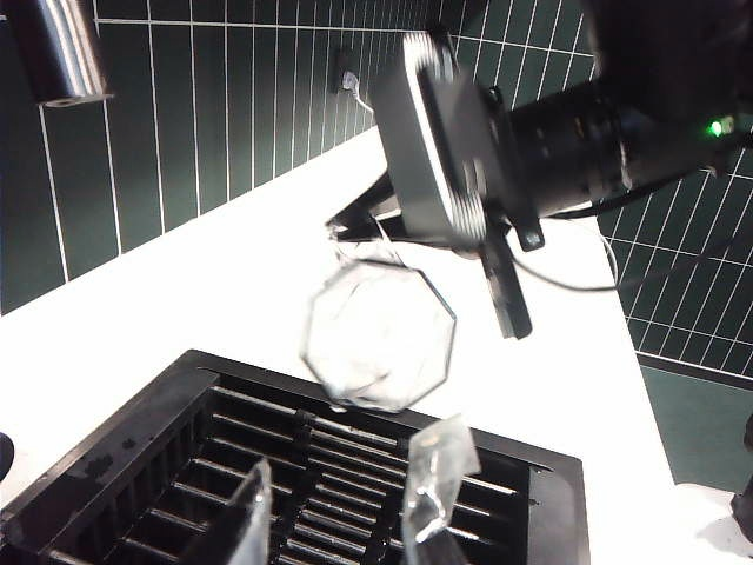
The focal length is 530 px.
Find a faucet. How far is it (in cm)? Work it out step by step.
Location: (53, 30)
Opposite edges: (23, 61), (95, 33)
Size in the image = √((95 - 23)² + (61 - 33)²) = 77 px
Physical size ≈ 2.3 cm
Depth = focal length × physical size / size in the image = 530 × 2.3 / 77 = 15.8 cm
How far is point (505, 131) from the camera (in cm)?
25.8
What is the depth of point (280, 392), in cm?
51.0
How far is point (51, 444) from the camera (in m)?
0.422
